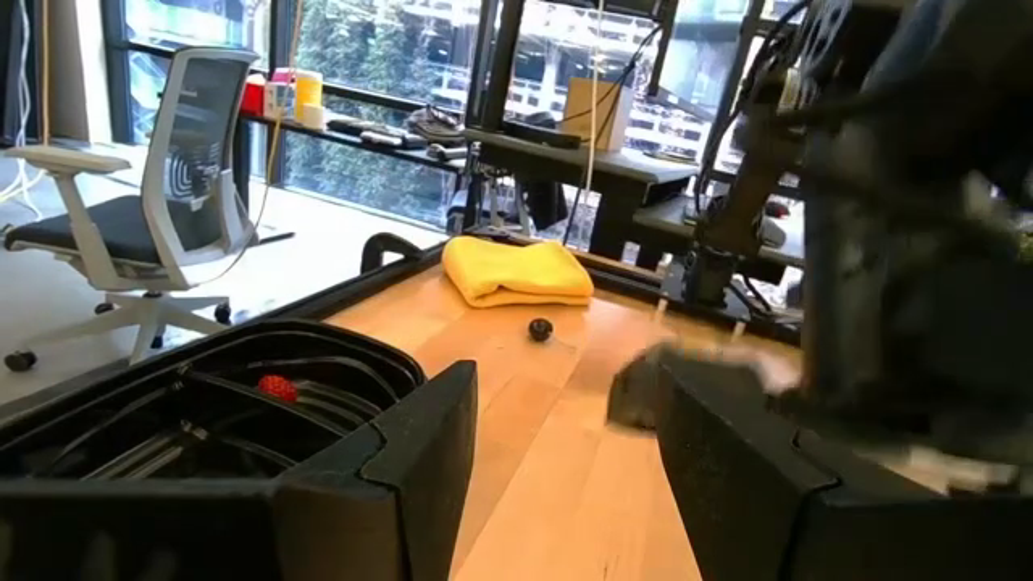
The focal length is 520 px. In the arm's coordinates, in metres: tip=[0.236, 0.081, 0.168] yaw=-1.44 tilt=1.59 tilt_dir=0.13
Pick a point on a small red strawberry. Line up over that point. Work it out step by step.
Small red strawberry: at (275, 384)
Going straight down, the gripper lands: below the picture
Gap right in the picture: about -0.151 m
Gap up in the picture: about 0.220 m
Picture right, in the arm's axes = (cos(yaw), sin(yaw)) = (cos(-1.44), sin(-1.44)) = (0.130, -0.991)
Picture up, in the arm's axes = (-sin(yaw), cos(yaw)) = (0.991, 0.130)
Move = gap right * picture right + gap up * picture up = -0.151 * (0.130, -0.991) + 0.220 * (0.991, 0.130) = (0.198, 0.178) m
New position = tip + move = (0.236, 0.081) + (0.198, 0.178) = (0.434, 0.259) m
Distance to move = sqrt(0.198^2 + 0.178^2) = 0.266 m
Lined up before moving (within 0.02 m)? 0.266 >= 0.02, so no
